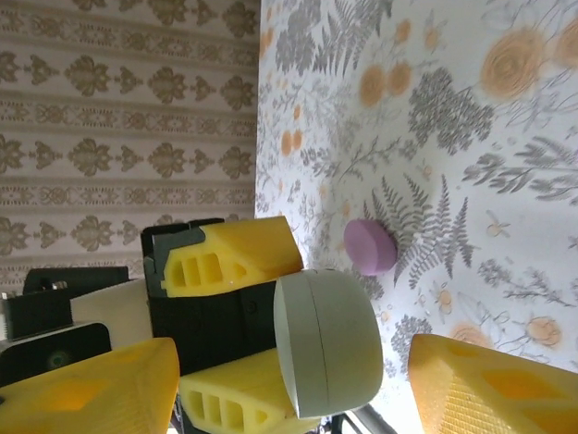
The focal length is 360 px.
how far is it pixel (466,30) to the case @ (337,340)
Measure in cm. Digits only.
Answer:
25.7
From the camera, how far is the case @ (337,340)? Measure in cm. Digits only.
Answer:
8.9
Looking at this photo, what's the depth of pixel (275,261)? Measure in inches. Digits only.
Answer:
4.9
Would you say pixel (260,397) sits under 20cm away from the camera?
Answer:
yes
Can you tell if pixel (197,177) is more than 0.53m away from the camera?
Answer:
yes
